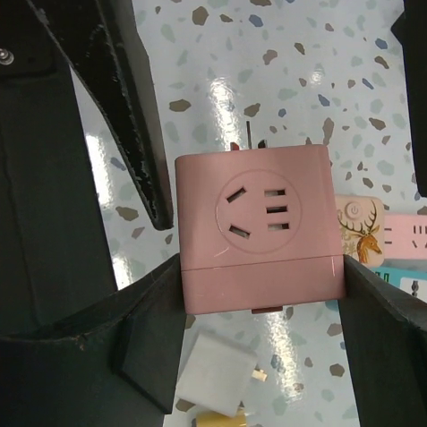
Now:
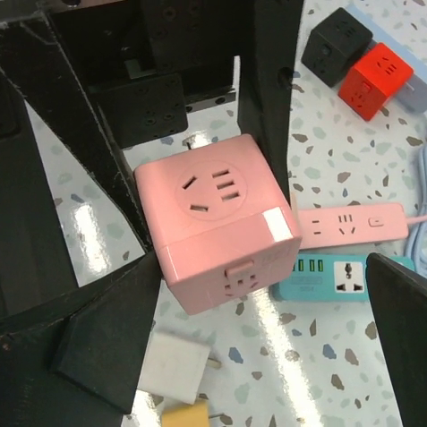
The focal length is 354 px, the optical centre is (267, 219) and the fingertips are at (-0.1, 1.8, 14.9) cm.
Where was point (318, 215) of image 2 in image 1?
[391, 222]
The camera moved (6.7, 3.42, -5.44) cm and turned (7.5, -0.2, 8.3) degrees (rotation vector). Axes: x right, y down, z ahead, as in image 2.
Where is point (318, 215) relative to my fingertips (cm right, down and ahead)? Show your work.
Same point in image 1: (391, 222)
Lens distortion: small
Corrected for the turn = (391, 222) rotated by (-7.5, 0.2, -8.3) degrees = (396, 250)
Disparity in x = 396 - 318 = 78 px
Pixels from centre = 396 - 267 = 129 px
Depth = (focal length · move right - pixels from centre · move ahead) / disparity = (354 · 6.7 - 129 · (-5.44)) / 78 = (2371.8 - (-701.76)) / 78 = 3073.56 / 78 = 39.4 cm
Right of the camera = (x - centre x) · depth / focal length = (318 - 267) · 39.4 / 354 = 5.7 cm
Down from the camera = (y - centre y) · depth / focal length = (215 - 219) · 39.4 / 354 = -0.4 cm
From the fingertips = (right, down, depth) - fingertips = (5.7, -0.4, 39.4) - (-0.1, 1.8, 14.9) = (5.8, -2.2, 24.5) cm
Between the fingers? no
